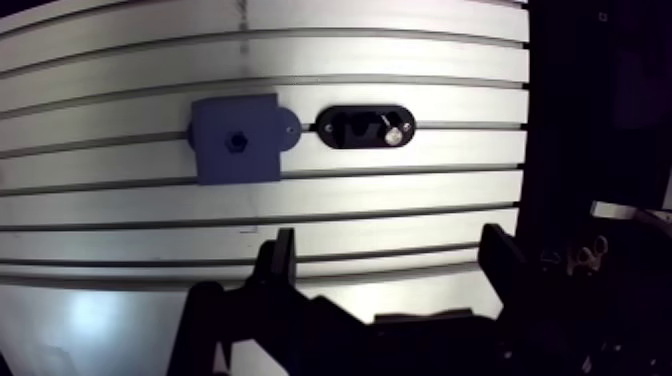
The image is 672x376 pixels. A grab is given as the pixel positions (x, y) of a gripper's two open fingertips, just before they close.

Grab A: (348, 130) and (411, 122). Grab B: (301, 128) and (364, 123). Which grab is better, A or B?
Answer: A

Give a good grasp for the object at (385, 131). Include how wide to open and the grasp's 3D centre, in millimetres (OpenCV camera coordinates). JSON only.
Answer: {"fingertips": [[367, 156], [388, 100]], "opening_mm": 61, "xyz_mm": [56, -63, 377]}

